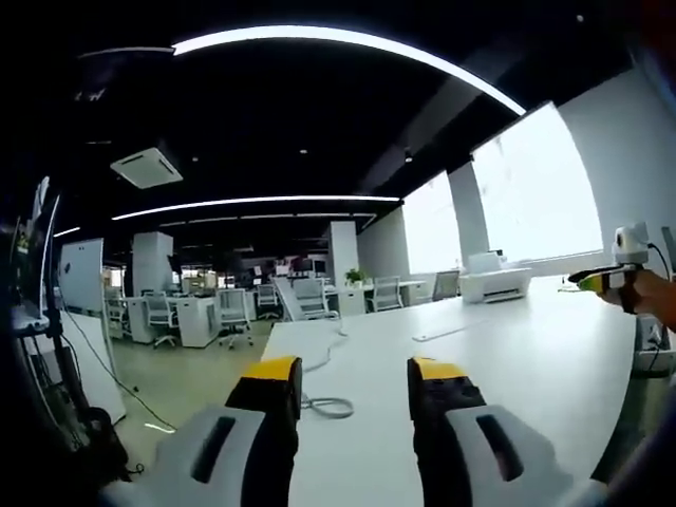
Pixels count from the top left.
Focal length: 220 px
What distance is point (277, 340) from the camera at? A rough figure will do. 72 cm
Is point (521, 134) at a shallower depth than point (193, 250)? yes
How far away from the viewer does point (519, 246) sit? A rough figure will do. 227 cm
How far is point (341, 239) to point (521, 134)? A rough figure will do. 480 cm
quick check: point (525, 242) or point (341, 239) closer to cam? point (525, 242)
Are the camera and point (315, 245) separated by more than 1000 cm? no
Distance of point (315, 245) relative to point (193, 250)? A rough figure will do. 330 cm
